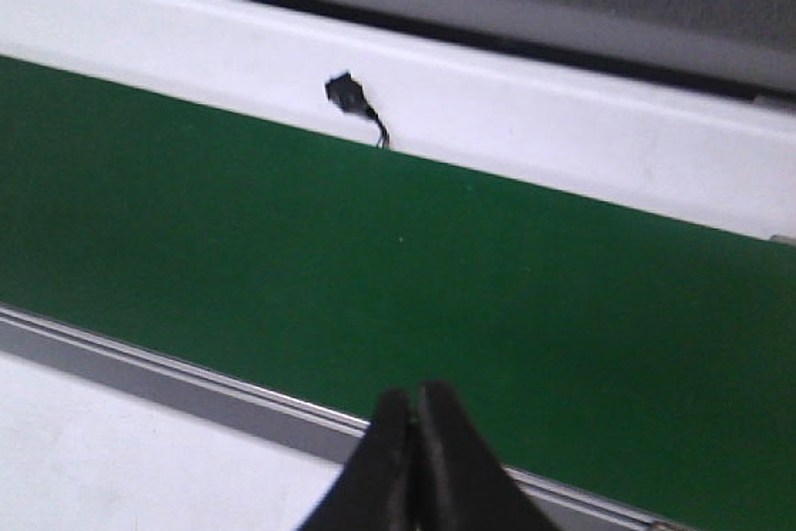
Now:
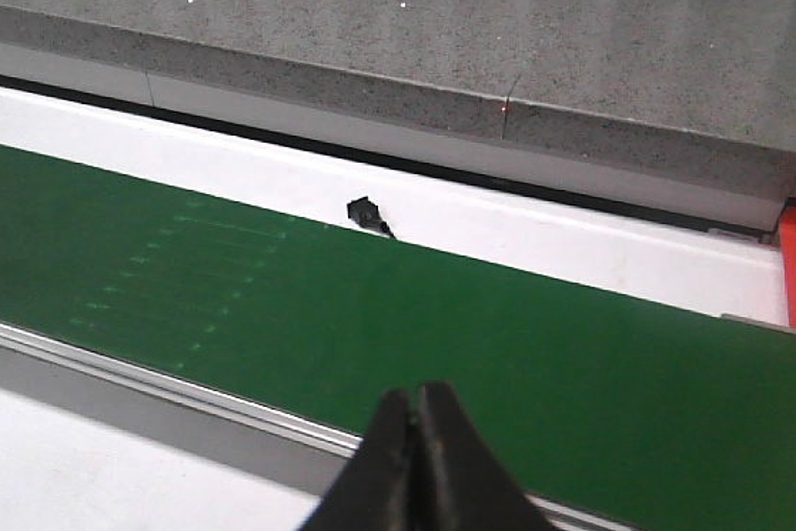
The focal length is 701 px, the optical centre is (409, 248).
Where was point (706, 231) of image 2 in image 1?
[752, 100]
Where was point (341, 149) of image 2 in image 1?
[313, 3]
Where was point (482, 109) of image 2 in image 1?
out of view
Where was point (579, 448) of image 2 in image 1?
[597, 422]
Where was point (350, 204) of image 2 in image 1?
[328, 84]
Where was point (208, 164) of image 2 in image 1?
[159, 30]
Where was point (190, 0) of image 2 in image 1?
out of view
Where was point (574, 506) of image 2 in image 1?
[590, 489]
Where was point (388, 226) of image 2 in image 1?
[376, 112]
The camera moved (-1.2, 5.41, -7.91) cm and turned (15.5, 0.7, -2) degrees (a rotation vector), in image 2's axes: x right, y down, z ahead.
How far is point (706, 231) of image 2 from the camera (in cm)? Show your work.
Same point in image 1: (752, 100)
Lens distortion: small
Corrected for the turn = (752, 100) rotated by (-15.5, -0.7, 2) degrees = (737, 304)
Shift in y = 304 - 231 = 73 px
Pixels from centre = 304 - 248 = 56 px
Depth = (focal length * move down - pixels from centre * move ahead) / shift = (701 * 5.41 - 56 * (-7.91)) / 73 = (3792.41 - (-442.96)) / 73 = 4235.37 / 73 = 58.0 cm
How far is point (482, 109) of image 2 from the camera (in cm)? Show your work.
Same point in image 1: out of view, so can't triangulate
Depth ≈ 56.9 cm
